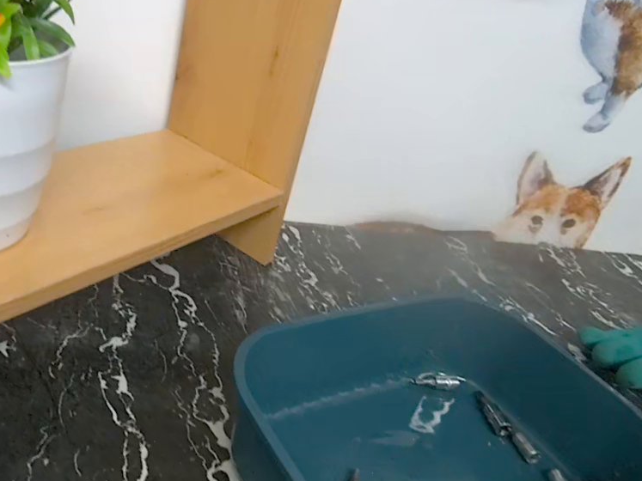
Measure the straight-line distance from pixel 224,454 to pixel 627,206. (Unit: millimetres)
The distance is about 663 millimetres.
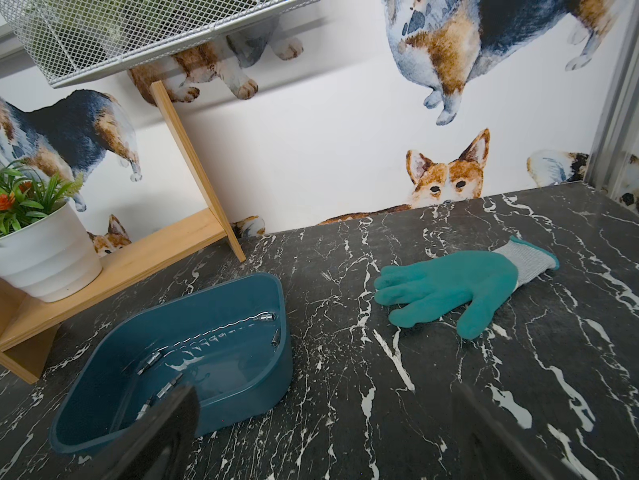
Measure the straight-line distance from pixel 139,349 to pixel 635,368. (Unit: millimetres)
The distance is about 564 millimetres.
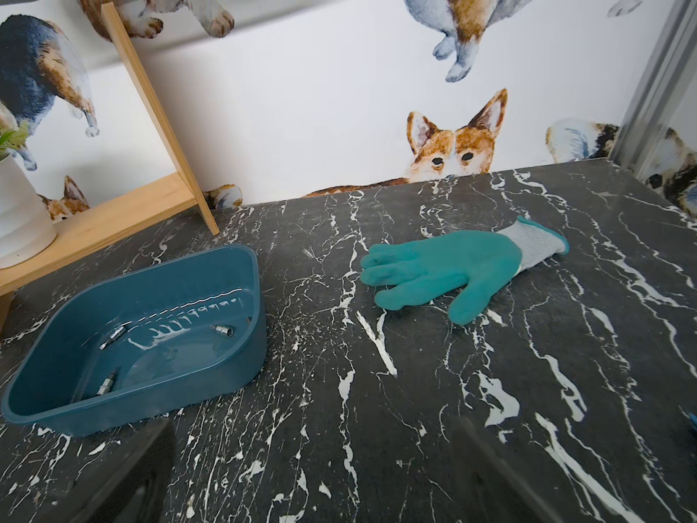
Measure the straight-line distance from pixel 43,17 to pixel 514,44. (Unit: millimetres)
The distance is about 713 millimetres.
